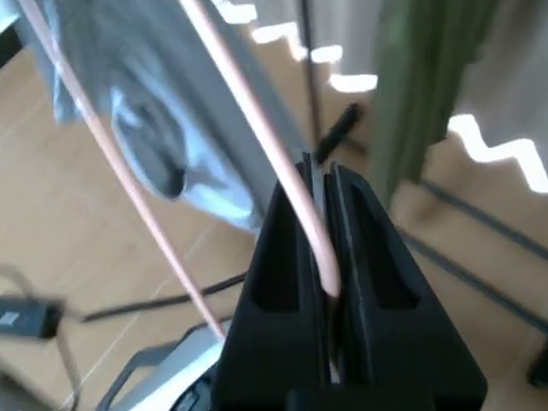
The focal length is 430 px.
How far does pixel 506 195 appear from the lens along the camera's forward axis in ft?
3.438

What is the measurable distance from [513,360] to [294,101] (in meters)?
0.861

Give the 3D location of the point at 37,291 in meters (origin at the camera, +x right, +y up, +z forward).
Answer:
(-0.682, -0.247, 1.242)

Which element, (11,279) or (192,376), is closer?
(192,376)

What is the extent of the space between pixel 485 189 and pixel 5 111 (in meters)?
1.531

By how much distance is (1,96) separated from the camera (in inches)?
57.94

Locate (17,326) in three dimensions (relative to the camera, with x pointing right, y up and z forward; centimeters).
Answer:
(-70.4, -33.2, 118.4)

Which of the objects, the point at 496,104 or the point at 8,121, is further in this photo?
the point at 8,121

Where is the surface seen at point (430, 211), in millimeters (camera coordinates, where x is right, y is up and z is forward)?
(403, -15, 1073)

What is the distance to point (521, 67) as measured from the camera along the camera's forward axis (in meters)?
0.843

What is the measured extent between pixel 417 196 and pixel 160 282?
730 millimetres

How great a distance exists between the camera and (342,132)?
117.1 centimetres

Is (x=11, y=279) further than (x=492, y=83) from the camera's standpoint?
Yes

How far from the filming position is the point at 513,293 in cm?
98.7

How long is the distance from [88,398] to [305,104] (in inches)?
38.83

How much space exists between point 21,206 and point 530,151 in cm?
147.0

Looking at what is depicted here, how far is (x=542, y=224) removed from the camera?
101.7cm

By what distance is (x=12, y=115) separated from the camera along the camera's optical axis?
4.724 ft

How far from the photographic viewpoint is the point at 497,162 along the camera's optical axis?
107.4 cm

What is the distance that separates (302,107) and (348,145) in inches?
6.98

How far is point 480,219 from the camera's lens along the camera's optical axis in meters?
1.044
